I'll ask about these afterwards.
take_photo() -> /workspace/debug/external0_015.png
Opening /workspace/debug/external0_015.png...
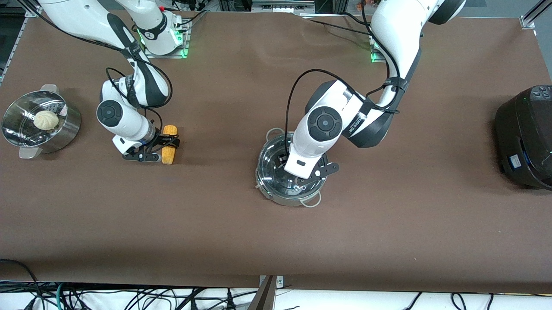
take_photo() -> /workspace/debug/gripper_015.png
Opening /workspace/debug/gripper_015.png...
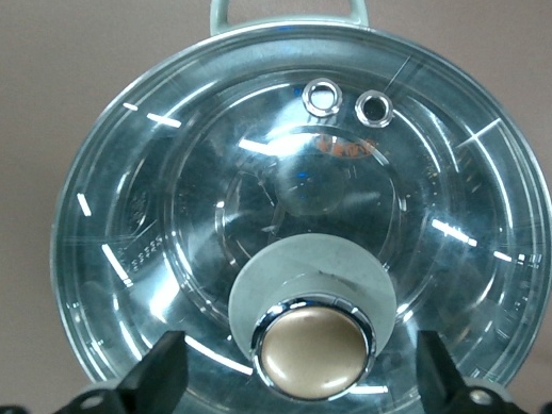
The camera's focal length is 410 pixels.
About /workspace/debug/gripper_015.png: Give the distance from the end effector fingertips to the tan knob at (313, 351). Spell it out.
Two centimetres.
